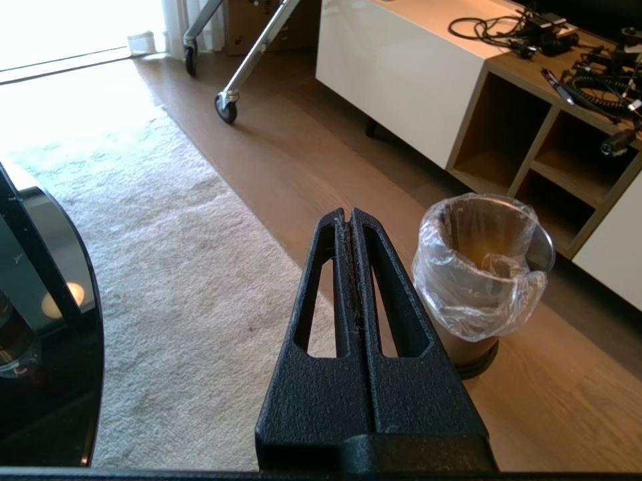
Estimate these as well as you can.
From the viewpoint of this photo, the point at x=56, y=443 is 327 mm away.
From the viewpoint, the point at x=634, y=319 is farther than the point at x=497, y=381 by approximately 140 mm.
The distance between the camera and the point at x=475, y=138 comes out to 1142 mm.
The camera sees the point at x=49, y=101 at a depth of 1500 mm.
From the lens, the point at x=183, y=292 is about 980 mm away.
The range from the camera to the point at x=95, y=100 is 1524 mm.
